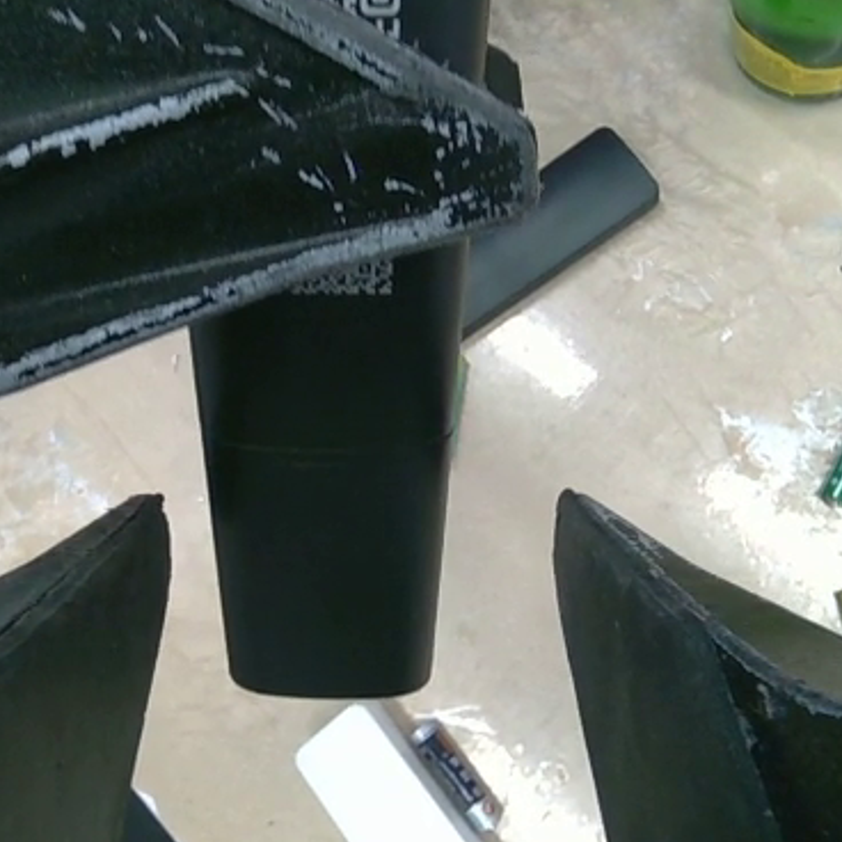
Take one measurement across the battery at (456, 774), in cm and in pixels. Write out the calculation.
True size ≈ 4.4 cm
Edges: (418, 723), (495, 826)
Size in the image = √((495 − 418)² + (826 − 723)²) = 129 px
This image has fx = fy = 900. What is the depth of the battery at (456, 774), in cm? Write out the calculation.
Distance = focal length × true size ÷ size in the image = 900 × 4.4 ÷ 129 = 30.7 cm
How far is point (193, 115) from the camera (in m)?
0.098
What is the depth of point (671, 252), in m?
0.345
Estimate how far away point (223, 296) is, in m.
0.105
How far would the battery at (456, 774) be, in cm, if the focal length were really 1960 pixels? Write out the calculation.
Distance = focal length × true size ÷ size in the image = 1960 × 4.4 ÷ 129 = 66.9 cm
